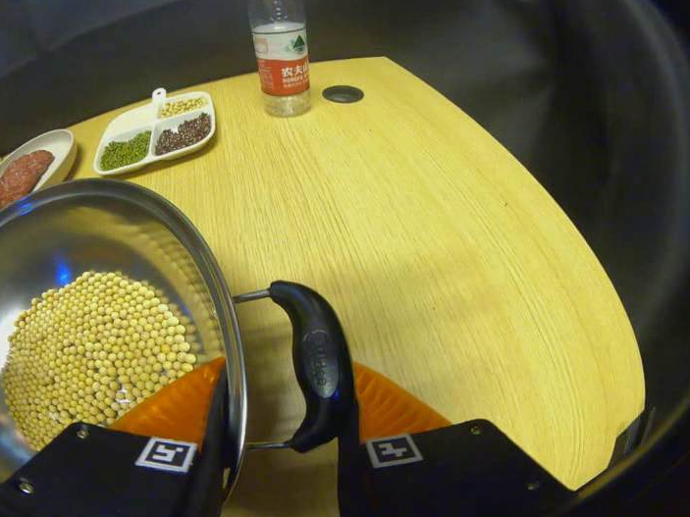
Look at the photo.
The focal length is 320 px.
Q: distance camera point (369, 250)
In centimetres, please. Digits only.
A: 23.8
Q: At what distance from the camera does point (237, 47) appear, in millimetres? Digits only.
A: 355
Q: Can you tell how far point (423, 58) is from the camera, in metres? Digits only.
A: 0.446
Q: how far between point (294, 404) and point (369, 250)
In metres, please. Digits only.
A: 0.135
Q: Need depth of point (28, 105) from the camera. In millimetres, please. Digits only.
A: 252
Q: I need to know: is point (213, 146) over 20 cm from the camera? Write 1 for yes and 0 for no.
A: 1
